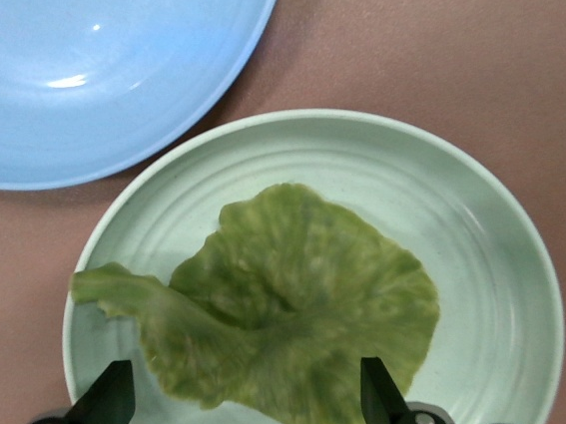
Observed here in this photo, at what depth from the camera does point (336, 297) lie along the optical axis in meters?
0.163

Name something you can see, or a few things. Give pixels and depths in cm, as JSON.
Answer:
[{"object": "mint plate", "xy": [491, 231], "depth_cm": 15.4}, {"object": "crinkled green lettuce", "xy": [291, 305], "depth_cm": 16.3}]

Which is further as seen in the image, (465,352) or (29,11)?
(465,352)

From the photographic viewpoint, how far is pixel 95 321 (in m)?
0.154

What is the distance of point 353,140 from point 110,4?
10.7cm

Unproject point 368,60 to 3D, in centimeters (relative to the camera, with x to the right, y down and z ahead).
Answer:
(3.5, -6.2, 16.0)

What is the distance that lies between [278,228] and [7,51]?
12.9 cm

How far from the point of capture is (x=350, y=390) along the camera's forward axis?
17.0 centimetres

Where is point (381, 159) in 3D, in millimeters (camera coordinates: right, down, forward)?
(38, -20, 151)

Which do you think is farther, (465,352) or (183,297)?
(465,352)

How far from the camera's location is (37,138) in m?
0.149

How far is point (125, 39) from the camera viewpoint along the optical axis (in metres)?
0.150

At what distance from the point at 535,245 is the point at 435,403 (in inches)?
3.33

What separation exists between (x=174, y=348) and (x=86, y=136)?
0.089 meters

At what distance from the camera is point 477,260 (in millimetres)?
161

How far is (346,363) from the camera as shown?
0.168m

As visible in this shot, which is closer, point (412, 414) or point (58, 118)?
point (412, 414)

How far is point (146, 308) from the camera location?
14.4cm
